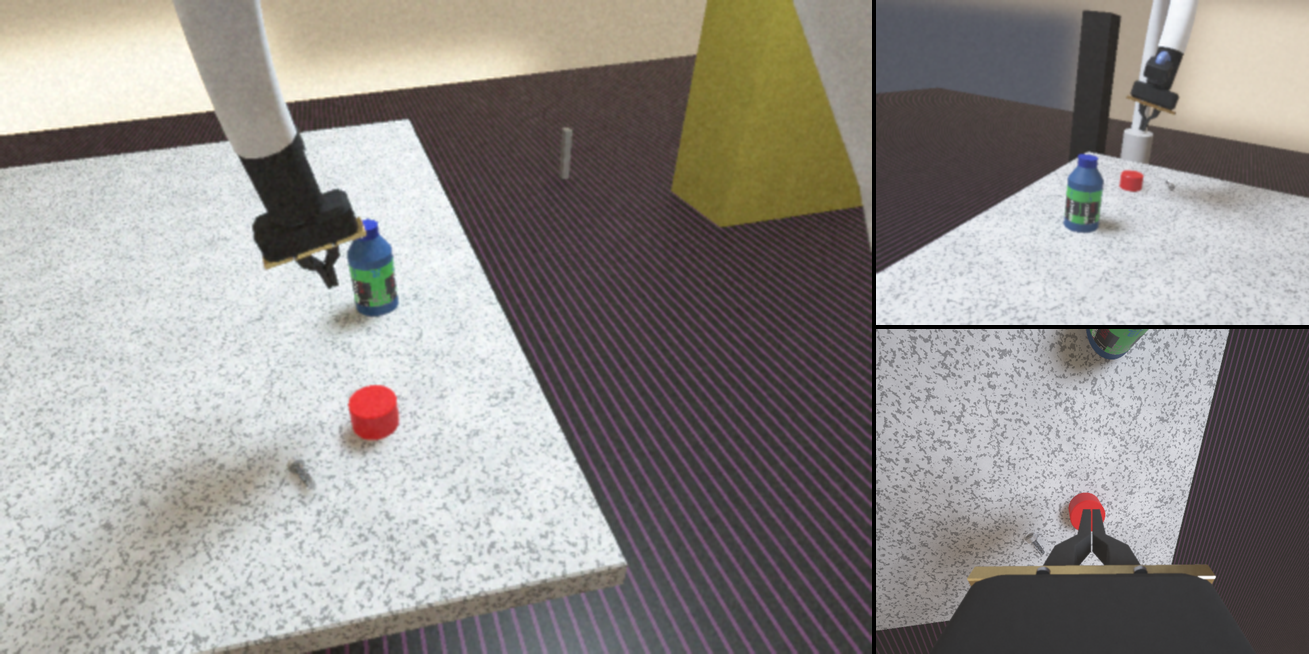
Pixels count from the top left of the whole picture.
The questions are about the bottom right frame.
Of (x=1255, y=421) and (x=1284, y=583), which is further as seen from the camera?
(x=1284, y=583)

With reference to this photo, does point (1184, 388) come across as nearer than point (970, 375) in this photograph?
No

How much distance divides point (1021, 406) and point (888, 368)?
119 mm

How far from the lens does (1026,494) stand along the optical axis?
0.232 m

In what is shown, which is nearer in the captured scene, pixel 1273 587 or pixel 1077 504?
pixel 1077 504

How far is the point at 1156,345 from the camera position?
204 mm

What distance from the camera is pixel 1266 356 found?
980 mm

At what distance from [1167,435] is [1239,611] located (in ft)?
8.041

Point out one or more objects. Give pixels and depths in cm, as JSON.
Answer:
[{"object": "cylinder", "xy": [1082, 503], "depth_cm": 21.9}, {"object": "bolt", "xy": [1036, 544], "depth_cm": 24.8}]

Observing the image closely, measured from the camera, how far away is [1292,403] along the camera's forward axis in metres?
1.110

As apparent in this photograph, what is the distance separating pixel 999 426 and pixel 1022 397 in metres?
0.041

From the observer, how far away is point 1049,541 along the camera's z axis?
0.862 ft

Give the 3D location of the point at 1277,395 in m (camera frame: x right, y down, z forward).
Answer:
(1.122, -0.580, 1.073)

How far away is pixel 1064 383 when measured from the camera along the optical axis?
0.199 m

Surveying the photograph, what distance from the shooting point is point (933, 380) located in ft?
0.579

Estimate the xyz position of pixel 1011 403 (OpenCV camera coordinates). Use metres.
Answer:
(-0.089, -0.097, 0.196)

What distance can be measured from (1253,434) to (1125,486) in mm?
1360

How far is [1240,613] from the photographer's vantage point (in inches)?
71.48
